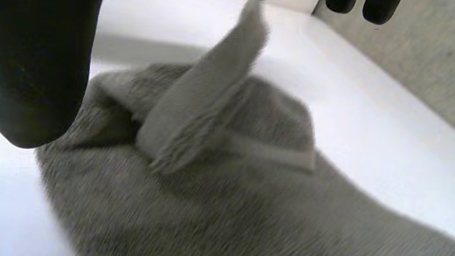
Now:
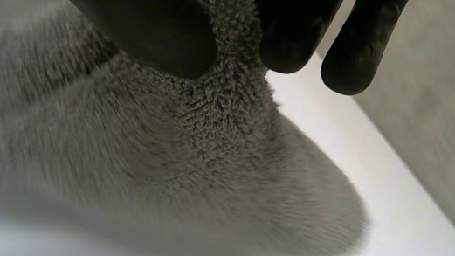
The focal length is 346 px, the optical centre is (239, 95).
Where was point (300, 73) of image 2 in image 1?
[408, 129]
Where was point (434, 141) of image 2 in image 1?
out of view
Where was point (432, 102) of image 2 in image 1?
out of view
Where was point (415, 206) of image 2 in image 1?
out of view
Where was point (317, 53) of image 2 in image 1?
[416, 97]
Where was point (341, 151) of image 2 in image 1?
out of view
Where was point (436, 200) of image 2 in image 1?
out of view
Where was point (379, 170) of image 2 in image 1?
out of view
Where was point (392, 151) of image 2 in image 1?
out of view
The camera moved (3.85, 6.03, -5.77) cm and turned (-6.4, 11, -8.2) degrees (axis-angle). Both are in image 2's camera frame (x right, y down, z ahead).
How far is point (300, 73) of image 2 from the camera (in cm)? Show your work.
Same point in image 1: (408, 129)
Lens distortion: small
Corrected for the turn = (408, 129) rotated by (6.4, -11, 8.2) degrees = (328, 107)
Parallax in y = 107 - 73 = 34 px
Pixels from centre = 107 - 95 = 12 px
Depth = (focal length * move down - pixels from centre * move ahead) / parallax = (346 * 6.03 - 12 * (-5.77)) / 34 = (2086.38 - (-69.24)) / 34 = 2155.62 / 34 = 63.4 cm
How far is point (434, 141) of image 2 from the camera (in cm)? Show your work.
Same point in image 1: out of view, so can't triangulate
Estimated depth ~ 60.8 cm
